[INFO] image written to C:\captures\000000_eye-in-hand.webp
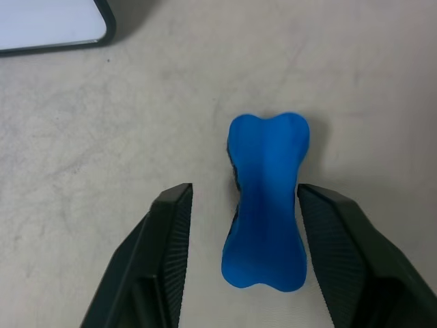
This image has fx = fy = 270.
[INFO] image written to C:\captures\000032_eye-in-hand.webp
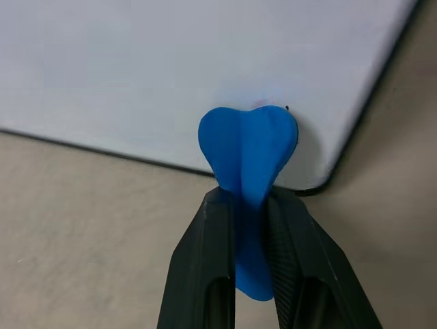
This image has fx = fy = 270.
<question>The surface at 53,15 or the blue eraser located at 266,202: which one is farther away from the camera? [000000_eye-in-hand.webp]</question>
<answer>That would be the surface at 53,15.</answer>
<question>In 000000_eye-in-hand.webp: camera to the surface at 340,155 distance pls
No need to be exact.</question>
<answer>5 in, roughly.</answer>
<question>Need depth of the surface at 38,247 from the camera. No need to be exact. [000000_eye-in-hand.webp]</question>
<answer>5 in, roughly.</answer>
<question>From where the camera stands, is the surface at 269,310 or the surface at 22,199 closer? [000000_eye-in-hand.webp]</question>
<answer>The surface at 269,310 is nearer.</answer>
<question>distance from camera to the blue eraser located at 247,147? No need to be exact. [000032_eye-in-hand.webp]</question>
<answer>Maybe 4 in.</answer>
